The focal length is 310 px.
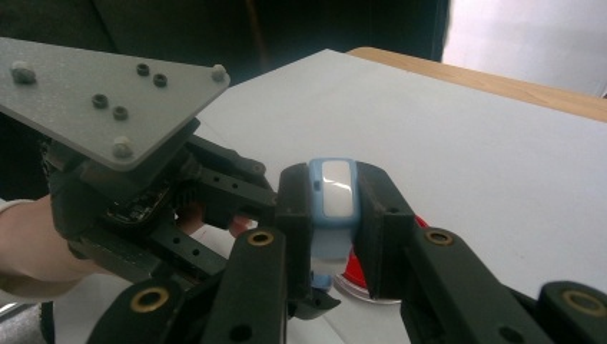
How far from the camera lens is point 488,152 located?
303mm

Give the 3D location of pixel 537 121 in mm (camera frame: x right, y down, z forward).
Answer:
(251, -54, 330)

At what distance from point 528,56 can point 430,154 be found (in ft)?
4.722

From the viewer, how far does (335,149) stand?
0.345 meters

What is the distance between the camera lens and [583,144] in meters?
0.292

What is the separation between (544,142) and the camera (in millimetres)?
302

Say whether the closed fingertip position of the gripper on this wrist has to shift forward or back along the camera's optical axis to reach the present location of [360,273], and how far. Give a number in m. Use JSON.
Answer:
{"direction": "forward", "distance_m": 0.096}

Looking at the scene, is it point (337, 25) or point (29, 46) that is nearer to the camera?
point (29, 46)

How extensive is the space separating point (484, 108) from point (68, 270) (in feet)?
1.353

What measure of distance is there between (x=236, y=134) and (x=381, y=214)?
353 mm

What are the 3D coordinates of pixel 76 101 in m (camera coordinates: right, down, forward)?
(-0.068, -0.021, 0.093)

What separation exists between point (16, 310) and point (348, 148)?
54.83 inches

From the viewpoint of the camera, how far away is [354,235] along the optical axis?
0.292 feet

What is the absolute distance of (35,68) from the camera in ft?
0.304

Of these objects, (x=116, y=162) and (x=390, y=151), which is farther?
(x=390, y=151)

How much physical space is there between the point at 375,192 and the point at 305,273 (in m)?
0.027

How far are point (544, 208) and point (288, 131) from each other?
0.269 metres

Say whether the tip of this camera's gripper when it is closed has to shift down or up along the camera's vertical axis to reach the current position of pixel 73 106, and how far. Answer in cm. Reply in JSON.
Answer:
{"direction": "up", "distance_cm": 2.6}

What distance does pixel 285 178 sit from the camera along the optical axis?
0.091 metres

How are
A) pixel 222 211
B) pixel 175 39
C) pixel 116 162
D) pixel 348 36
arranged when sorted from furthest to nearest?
1. pixel 348 36
2. pixel 175 39
3. pixel 222 211
4. pixel 116 162

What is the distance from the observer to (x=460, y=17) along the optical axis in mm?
1455

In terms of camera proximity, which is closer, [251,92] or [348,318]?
[348,318]

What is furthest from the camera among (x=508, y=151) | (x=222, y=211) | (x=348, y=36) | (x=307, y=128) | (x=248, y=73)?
(x=348, y=36)

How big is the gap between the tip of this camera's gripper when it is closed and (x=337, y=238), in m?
0.026

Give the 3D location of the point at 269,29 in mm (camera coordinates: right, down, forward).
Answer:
(-122, -527, 1150)

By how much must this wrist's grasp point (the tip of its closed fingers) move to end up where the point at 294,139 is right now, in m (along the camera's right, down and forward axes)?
(-0.019, -0.045, 0.262)

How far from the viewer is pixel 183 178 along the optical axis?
0.149 meters
